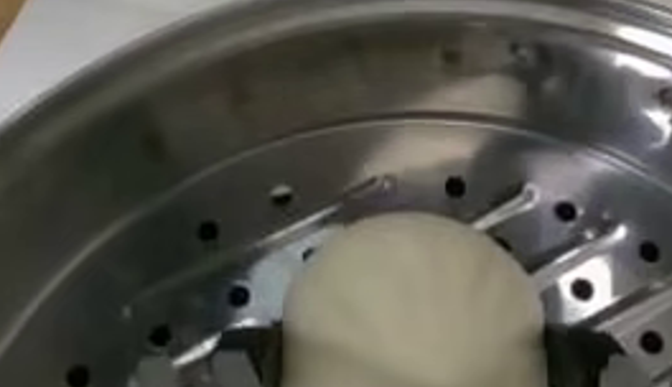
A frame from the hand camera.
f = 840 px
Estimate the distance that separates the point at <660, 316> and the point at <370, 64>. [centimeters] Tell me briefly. The straight-line distance between the point at <660, 316> and the point at <370, 64> is 11.2 cm.
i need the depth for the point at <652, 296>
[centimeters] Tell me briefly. The camera is separated from the point at <652, 296> by 24.4 cm.
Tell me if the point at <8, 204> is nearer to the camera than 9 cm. No
